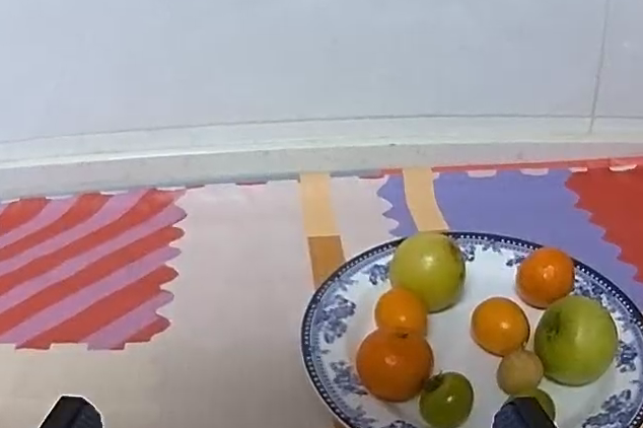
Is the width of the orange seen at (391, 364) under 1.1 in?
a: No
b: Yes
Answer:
a
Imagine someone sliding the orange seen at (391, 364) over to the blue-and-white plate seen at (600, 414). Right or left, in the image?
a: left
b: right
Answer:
b
